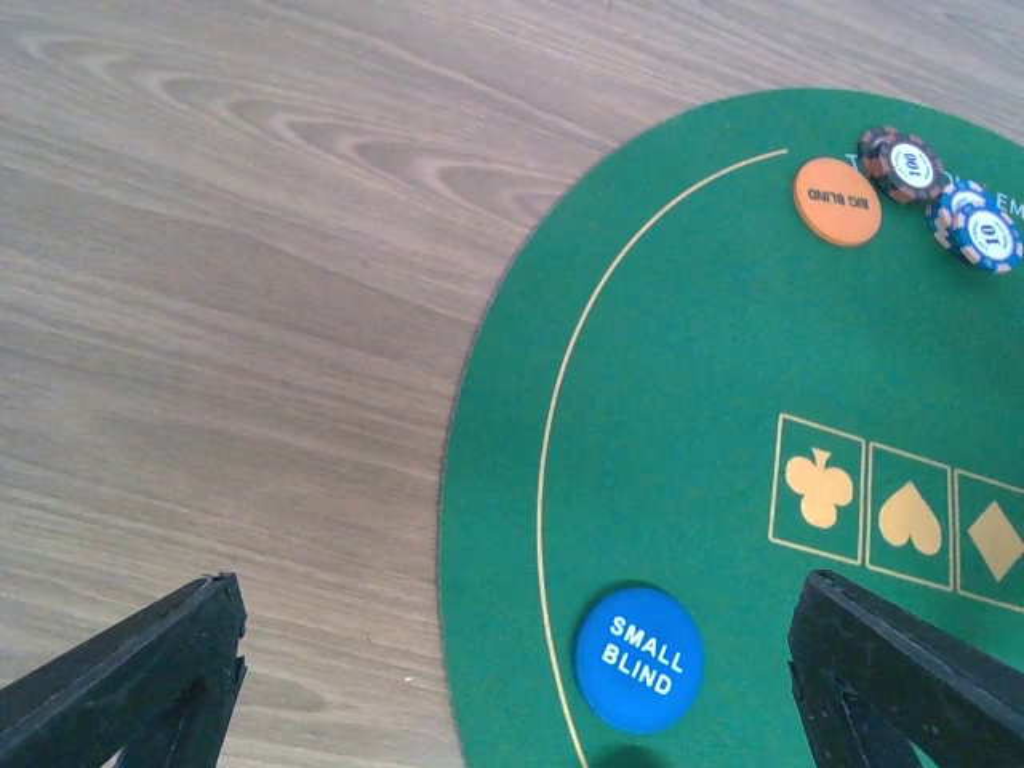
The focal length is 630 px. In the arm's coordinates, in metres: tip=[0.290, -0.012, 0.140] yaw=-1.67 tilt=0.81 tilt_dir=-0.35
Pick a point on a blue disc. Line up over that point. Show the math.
Blue disc: at (637, 660)
Spot straight below the gripper: (419, 612)
Gap right in the image ~ 0.077 m
Gap up in the image ~ -0.016 m
Image right, in the arm's axes = (cos(yaw), sin(yaw)) = (cos(-1.67), sin(-1.67)) = (-0.099, -0.995)
Image up, in the arm's axes = (-sin(yaw), cos(yaw)) = (0.995, -0.099)
Move = gap right * image right + gap up * image up = 0.077 * (-0.099, -0.995) + (-0.016) * (0.995, -0.099) = (-0.024, -0.075) m
Target = tip + move = (0.290, -0.012) + (-0.024, -0.075) = (0.266, -0.087) m
Length of the move = sqrt((-0.024)**2 + (-0.075)**2) = 0.079 m
Lined up to begin with (within 0.02 m)? 0.079 >= 0.02, so no
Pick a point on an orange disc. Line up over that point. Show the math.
Orange disc: at (837, 200)
Spot straight below the gripper: (419, 612)
Gap right in the image ~ 0.199 m
Gap up in the image ~ 0.192 m
Image right, in the arm's axes = (cos(yaw), sin(yaw)) = (cos(-1.67), sin(-1.67)) = (-0.099, -0.995)
Image up, in the arm's axes = (-sin(yaw), cos(yaw)) = (0.995, -0.099)
Move = gap right * image right + gap up * image up = 0.199 * (-0.099, -0.995) + 0.192 * (0.995, -0.099) = (0.171, -0.217) m
Target = tip + move = (0.290, -0.012) + (0.171, -0.217) = (0.461, -0.229) m
Length of the move = sqrt(0.171**2 + (-0.217)**2) = 0.276 m
Lined up to begin with (within 0.02 m)? 0.276 >= 0.02, so no
